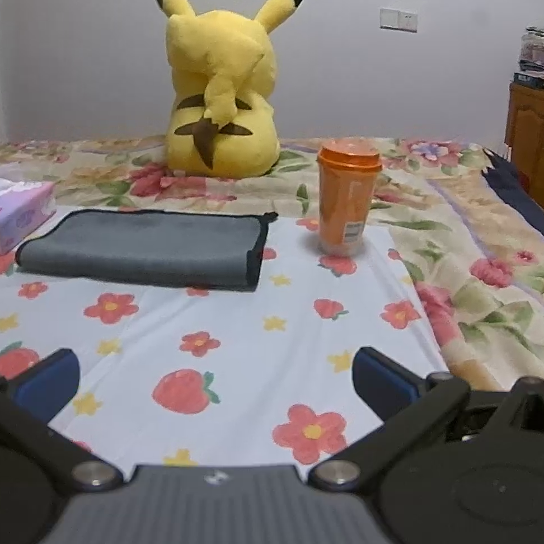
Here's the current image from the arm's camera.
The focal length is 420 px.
Operator: With only the camera's flash as light, would the yellow plush toy receive more flash light than the orange cup?
Robot: no
Operator: Which would a lidar pulse from the camera bounce back from later: the orange cup or the yellow plush toy?
Robot: the yellow plush toy
Operator: From the camera's view, which side of the orange cup faces away from the yellow plush toy, right or left, so a sideways reach there won't hit the yellow plush toy?
Robot: right
Operator: Tapping the orange cup on its right side as the camera sees it: will that move the orange cup away from the yellow plush toy?
Robot: no
